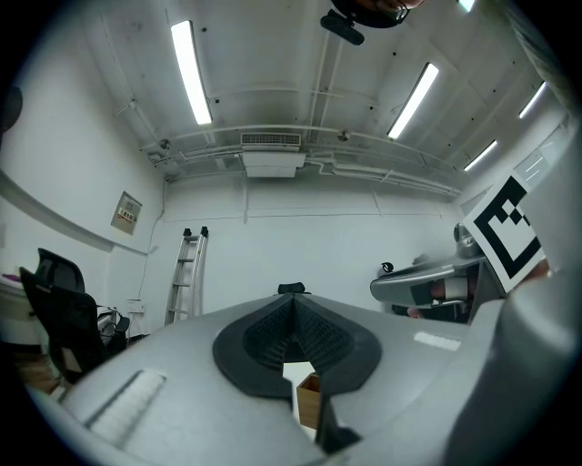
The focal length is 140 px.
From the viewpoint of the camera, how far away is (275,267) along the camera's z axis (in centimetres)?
732.5

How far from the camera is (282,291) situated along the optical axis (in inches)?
243.04

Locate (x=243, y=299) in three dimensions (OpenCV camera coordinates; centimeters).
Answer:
(-275.6, 355.2, 647.7)

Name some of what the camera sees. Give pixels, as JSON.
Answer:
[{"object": "container", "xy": [309, 402]}]

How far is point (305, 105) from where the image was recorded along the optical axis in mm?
6219

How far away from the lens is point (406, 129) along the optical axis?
307.62 inches

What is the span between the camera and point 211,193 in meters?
8.709

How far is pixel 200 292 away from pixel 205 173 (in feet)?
27.152

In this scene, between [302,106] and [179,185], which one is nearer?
[302,106]

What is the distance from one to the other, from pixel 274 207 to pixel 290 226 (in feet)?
5.470

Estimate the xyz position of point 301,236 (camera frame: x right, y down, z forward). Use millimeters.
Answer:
(314, 266, 8201)

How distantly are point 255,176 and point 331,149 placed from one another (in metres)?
5.374

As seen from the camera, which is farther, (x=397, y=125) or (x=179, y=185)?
(x=179, y=185)

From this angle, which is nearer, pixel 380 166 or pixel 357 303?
pixel 357 303

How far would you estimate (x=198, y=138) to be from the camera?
6.542m

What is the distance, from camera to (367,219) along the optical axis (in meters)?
9.190

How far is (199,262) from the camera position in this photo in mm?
6679

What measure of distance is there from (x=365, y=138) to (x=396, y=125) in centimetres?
393.8
